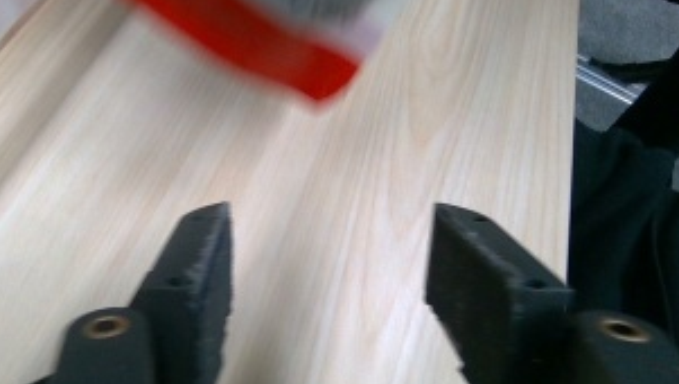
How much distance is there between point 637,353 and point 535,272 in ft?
0.058

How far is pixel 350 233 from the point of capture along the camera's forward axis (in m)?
0.171

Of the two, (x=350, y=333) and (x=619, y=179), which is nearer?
(x=350, y=333)

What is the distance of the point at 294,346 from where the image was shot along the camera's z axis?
14.6cm

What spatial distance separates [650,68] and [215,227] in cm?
163.5

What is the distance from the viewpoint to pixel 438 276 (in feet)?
0.335

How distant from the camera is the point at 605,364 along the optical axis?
2.44 inches

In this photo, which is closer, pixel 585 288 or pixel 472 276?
pixel 472 276

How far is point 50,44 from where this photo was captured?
167 millimetres

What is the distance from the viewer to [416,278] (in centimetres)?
17.1

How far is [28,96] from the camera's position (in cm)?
15.5

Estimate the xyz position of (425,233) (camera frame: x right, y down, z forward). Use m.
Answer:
(0.030, 0.015, 0.182)

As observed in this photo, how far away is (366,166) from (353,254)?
0.122 feet

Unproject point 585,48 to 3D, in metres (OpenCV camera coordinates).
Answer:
(0.700, -0.410, 1.500)

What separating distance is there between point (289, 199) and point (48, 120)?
0.279ft

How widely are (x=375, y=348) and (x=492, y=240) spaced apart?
0.078m

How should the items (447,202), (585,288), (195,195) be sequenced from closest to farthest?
(195,195) → (447,202) → (585,288)

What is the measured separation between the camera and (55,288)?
0.130 m

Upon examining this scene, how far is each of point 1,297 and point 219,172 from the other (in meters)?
0.075

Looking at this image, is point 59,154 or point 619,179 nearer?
point 59,154

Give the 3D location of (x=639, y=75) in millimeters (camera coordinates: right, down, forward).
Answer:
(811, -315, 1433)

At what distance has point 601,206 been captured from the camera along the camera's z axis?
0.982 ft

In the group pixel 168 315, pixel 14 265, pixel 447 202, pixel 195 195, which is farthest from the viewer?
pixel 447 202
